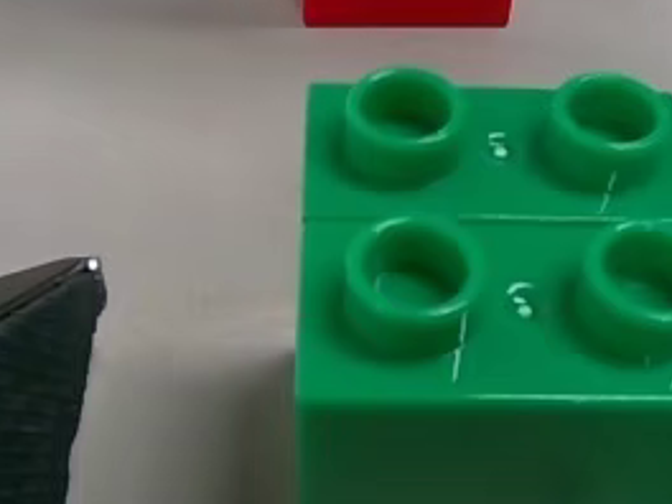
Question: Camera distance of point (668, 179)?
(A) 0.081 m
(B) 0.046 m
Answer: A

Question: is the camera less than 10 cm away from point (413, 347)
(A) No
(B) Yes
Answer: B

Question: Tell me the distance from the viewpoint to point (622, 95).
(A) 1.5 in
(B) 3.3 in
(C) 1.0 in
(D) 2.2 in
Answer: B

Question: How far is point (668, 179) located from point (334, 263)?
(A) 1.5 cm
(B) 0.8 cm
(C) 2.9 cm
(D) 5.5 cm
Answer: C

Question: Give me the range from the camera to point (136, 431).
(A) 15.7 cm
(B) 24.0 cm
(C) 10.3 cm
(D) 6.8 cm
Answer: C

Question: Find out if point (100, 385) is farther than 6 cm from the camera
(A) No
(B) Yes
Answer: B

